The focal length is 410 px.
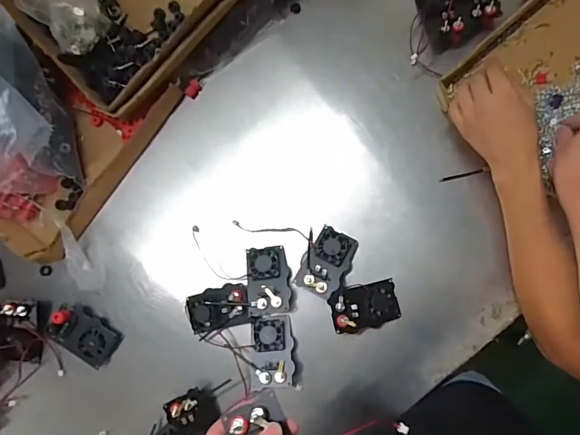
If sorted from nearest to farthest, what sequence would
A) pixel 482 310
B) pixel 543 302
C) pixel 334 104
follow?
pixel 543 302
pixel 482 310
pixel 334 104

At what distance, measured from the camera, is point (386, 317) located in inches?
20.90

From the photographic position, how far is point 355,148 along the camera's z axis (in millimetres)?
565

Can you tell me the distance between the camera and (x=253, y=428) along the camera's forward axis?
0.347 meters

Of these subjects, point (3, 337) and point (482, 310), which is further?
point (3, 337)

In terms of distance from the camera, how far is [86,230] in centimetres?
60.0

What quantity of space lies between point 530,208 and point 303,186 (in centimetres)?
29.0

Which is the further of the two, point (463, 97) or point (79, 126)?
point (79, 126)

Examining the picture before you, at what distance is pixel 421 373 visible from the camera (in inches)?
20.52

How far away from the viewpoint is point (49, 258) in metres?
0.588

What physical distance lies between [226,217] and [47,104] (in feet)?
0.910

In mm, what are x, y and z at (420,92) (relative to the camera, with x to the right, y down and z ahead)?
(182, -174, 553)

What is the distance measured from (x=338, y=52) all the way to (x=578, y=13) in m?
0.335

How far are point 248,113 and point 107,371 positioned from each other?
0.412 meters

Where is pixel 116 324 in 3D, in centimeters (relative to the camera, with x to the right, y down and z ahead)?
(-24.2, 15.1, 59.4)

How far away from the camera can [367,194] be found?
558mm

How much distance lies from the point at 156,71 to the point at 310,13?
23.3 centimetres

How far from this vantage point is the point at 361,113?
1.874 feet

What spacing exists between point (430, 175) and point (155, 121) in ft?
1.289

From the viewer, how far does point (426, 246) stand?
0.545m

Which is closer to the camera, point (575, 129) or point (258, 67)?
point (575, 129)

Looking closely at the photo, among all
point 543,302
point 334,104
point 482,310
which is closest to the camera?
point 543,302

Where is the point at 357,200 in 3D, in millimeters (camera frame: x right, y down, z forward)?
(95, -23, 560)
